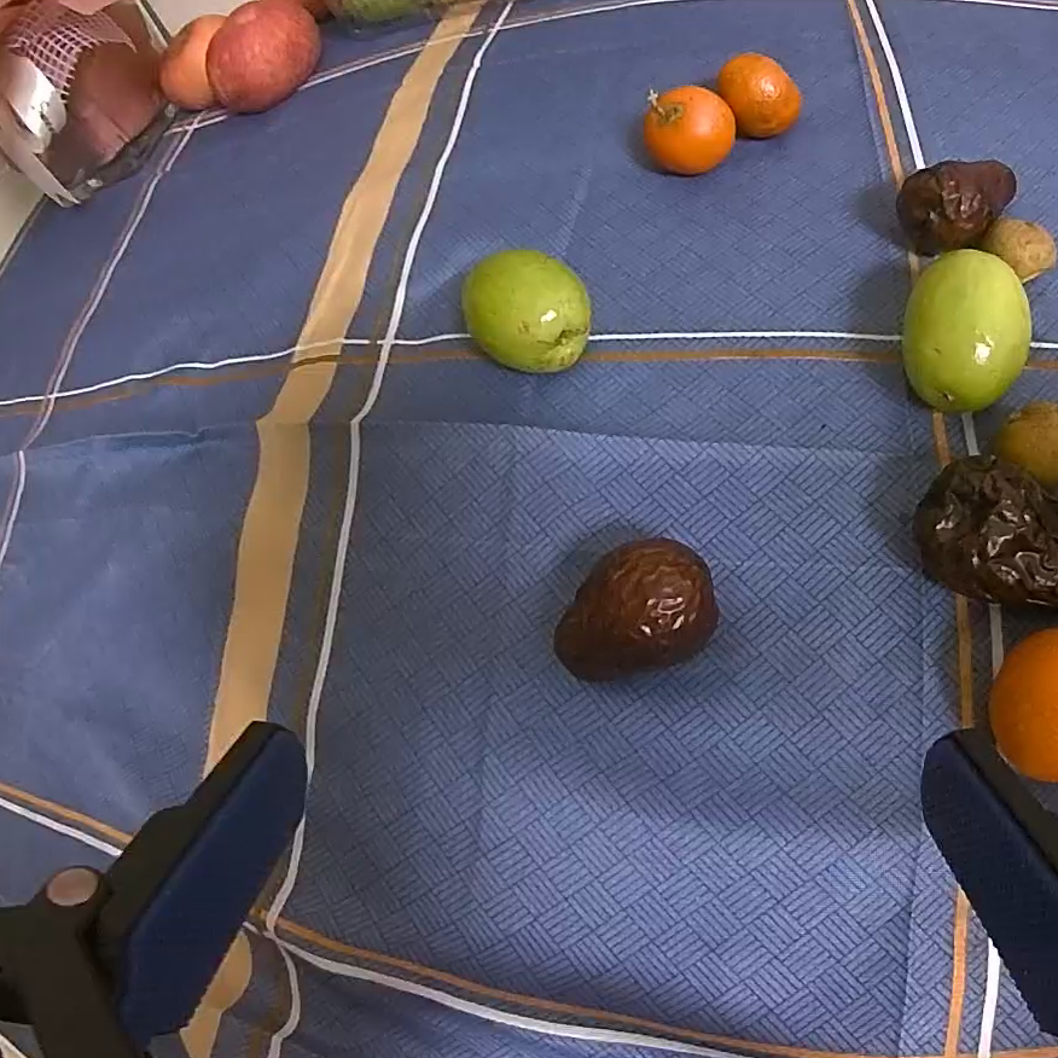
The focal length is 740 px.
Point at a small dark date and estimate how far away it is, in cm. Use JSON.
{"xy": [639, 610], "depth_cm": 17.8}
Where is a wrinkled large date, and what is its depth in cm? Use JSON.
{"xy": [1013, 534], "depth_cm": 16.0}
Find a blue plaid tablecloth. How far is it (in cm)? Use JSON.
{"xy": [597, 870], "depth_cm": 17.7}
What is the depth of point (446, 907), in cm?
18.1
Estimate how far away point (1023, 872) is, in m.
0.072
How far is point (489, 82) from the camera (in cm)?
32.0
